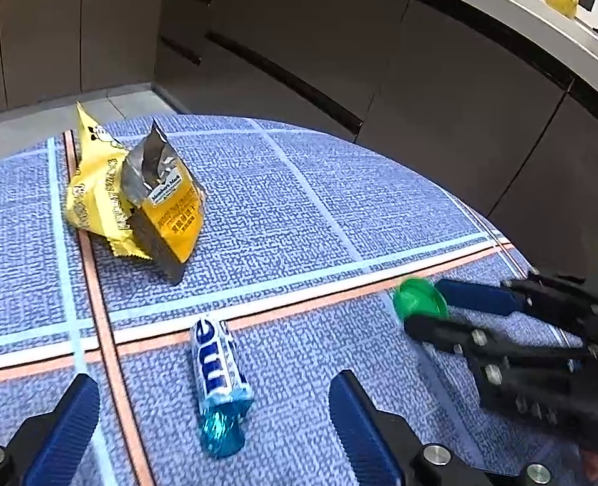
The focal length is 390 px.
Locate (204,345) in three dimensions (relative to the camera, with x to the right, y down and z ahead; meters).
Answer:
(-0.038, 0.042, 0.148)

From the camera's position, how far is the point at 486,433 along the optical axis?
0.600ft

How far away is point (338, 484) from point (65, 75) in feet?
5.181

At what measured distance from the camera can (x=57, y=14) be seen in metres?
0.995

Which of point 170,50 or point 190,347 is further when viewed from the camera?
point 170,50

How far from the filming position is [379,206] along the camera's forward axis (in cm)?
29.5

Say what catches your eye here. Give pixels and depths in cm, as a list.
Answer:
- tablecloth (290,214): 25.4 cm

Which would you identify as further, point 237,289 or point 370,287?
point 370,287

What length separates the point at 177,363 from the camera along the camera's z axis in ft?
0.519

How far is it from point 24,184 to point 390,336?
0.245 metres

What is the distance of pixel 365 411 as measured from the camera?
89 mm

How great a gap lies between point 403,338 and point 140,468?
15.4 cm

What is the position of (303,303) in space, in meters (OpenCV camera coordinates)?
(0.003, 0.032, 0.206)

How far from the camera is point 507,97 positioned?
1.874 feet

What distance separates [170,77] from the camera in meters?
1.381

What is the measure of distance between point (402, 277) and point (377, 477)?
0.182 m

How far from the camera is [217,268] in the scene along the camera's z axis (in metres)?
0.204

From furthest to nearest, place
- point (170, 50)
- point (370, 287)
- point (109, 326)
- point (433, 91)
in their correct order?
point (170, 50) > point (433, 91) > point (370, 287) > point (109, 326)
